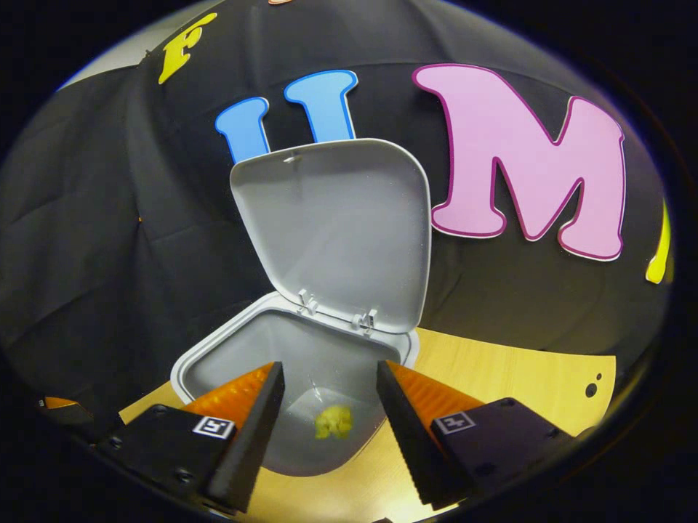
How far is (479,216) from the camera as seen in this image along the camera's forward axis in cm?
30.9

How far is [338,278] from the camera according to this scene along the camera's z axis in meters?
0.232

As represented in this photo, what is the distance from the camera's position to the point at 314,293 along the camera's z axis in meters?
0.271

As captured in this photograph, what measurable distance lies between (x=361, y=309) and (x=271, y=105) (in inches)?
14.91

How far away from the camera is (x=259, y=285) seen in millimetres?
639

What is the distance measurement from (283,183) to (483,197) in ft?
0.912

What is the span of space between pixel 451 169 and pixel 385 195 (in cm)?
21.2

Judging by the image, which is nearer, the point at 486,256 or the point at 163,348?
the point at 486,256

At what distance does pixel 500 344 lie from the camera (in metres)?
0.438

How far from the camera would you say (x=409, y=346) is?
0.217m

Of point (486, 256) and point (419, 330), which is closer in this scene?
point (486, 256)

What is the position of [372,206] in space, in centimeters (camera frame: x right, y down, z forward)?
(1.8, -4.5, 16.3)

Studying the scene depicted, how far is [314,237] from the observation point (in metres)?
0.209

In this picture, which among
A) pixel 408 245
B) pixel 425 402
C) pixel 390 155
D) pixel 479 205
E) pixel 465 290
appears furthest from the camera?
pixel 465 290

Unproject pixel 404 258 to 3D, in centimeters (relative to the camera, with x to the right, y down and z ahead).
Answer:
(4.4, -0.3, 17.9)

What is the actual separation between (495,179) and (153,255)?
2.745 feet

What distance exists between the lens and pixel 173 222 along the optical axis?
46.4 centimetres

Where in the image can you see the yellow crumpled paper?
(334, 421)
